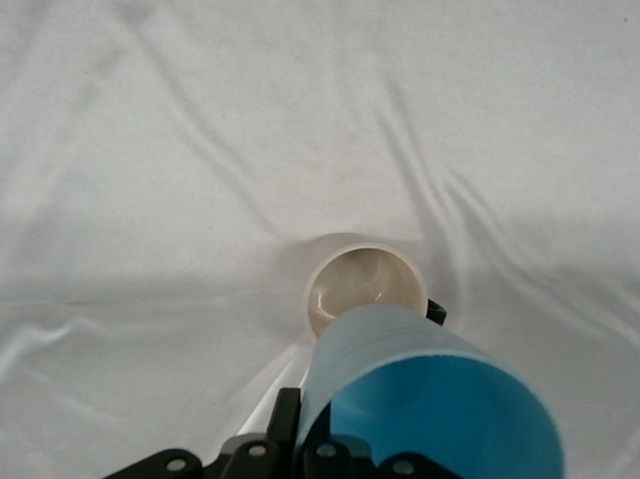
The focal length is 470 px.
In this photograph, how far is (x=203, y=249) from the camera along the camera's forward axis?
15.75 inches

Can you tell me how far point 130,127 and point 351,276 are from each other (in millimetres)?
223

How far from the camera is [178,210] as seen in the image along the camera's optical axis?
0.393 metres

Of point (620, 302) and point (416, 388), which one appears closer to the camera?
point (416, 388)

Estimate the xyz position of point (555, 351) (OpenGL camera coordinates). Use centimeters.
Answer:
(24.3, -11.6, -46.5)

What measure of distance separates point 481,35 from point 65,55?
0.344 m

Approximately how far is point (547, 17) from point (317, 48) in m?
0.212

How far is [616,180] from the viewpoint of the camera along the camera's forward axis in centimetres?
44.7

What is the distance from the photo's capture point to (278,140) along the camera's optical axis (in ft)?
1.300

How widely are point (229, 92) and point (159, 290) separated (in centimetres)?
17.7

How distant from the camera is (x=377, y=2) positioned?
392 millimetres

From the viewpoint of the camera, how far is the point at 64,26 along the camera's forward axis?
361 mm

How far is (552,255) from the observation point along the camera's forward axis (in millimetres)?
449

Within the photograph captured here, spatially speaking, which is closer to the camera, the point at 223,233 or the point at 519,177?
the point at 223,233

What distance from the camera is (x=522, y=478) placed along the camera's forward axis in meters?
0.150

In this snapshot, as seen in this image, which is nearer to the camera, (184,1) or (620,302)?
(184,1)

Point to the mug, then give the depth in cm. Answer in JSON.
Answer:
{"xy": [365, 287], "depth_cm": 42.5}

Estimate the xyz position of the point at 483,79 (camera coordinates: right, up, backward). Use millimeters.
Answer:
(147, 143, -414)
